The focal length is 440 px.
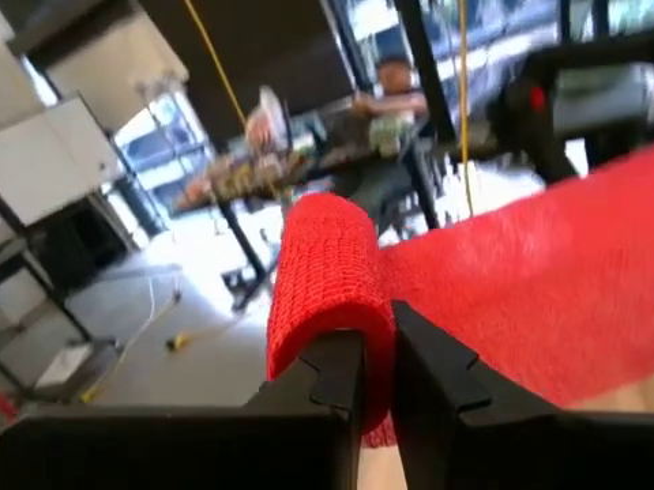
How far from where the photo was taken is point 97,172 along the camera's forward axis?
467.4 cm

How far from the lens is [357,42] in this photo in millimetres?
3278

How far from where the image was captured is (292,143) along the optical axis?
295.4 centimetres

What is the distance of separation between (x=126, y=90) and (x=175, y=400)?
332.9cm

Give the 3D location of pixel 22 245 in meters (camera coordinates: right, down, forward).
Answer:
(-2.041, 0.005, 2.929)

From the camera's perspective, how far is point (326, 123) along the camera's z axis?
8.487 feet

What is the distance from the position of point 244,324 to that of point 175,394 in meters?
0.63

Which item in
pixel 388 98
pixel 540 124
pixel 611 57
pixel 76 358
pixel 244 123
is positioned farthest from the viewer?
pixel 244 123

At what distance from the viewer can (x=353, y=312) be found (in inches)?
3.43

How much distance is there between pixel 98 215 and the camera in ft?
16.21

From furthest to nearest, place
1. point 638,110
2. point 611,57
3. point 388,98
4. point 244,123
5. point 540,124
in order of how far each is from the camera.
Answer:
point 244,123
point 388,98
point 638,110
point 540,124
point 611,57

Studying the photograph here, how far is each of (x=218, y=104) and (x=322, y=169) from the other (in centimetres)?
228.1

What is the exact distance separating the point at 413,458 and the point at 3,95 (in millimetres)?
5624

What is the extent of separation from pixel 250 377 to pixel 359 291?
255.2 centimetres

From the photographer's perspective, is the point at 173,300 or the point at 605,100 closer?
the point at 605,100

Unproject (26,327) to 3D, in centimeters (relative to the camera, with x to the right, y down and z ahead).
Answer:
(-313.8, 86.2, 455.3)

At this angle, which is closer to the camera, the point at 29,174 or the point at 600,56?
the point at 600,56

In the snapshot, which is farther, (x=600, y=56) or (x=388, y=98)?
(x=388, y=98)

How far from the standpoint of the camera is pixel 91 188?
462.8 cm

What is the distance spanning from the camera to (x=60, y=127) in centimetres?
443.6

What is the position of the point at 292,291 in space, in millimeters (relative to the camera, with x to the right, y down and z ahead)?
(-8, 10, 96)

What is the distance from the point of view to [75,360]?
331.1cm

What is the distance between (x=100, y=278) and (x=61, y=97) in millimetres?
2013
